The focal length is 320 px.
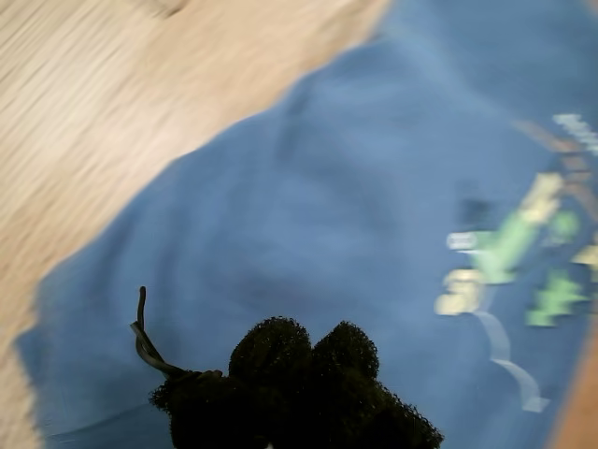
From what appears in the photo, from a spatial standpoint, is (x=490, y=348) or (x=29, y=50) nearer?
(x=29, y=50)

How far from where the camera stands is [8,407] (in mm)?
114

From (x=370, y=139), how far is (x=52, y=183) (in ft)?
0.47

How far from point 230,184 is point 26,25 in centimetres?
10.0

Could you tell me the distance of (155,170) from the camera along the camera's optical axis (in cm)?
13.7

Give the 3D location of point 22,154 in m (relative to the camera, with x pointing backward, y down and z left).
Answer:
(-0.122, -0.025, 0.104)

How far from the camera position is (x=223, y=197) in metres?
0.15

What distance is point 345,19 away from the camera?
177 millimetres

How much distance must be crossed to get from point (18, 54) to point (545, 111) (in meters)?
0.29

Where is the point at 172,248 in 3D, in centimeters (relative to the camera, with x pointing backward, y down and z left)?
(-13.6, 1.1, 5.2)

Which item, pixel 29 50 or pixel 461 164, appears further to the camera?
pixel 461 164

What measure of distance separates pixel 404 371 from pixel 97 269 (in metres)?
0.15

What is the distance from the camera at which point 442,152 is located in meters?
0.19

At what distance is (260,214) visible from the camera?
5.93 inches

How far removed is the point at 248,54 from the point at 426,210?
12.3 centimetres

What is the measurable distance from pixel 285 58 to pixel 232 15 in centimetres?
3.1

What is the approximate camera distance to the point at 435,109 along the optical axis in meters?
0.19

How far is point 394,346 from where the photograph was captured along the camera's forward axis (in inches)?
6.41

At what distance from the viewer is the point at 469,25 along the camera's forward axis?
0.672 feet

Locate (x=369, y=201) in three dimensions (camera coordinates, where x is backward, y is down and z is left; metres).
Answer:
(-0.169, -0.010, -0.038)
